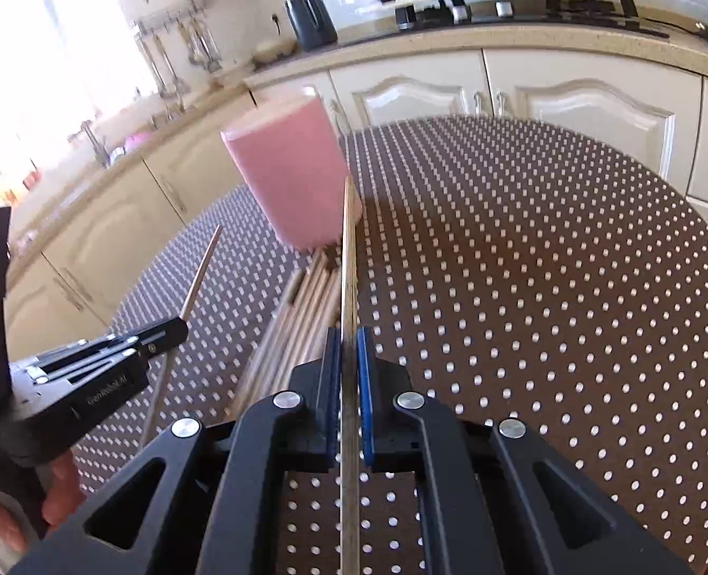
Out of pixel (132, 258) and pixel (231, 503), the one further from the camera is pixel (132, 258).
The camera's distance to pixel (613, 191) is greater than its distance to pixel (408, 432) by 11.6 cm.
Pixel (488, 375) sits 14.9 cm from the camera.
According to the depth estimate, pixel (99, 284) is 78.5 cm from the camera.
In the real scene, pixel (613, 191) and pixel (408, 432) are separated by 24.9 cm, point to point.
